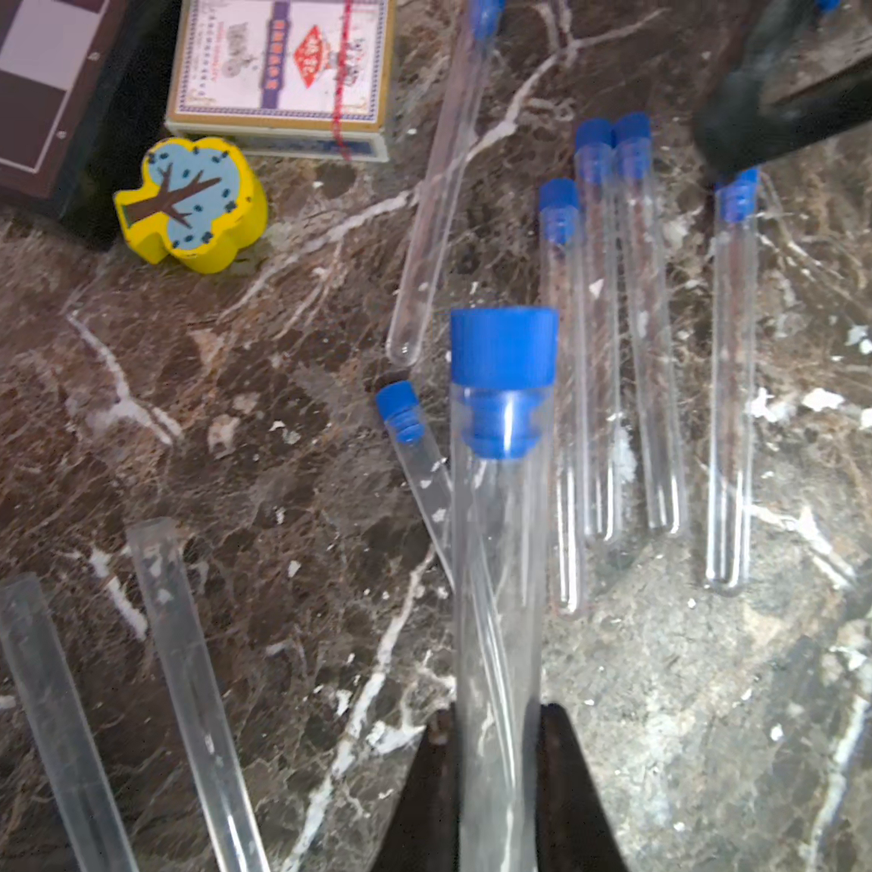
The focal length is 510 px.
How wide is the yellow tree block at (193, 213), for grasping purposes, in cm? Leave out the unit.
5.6
The test tube at (17, 598) — depth, in cm? Leave out the unit.
19.8
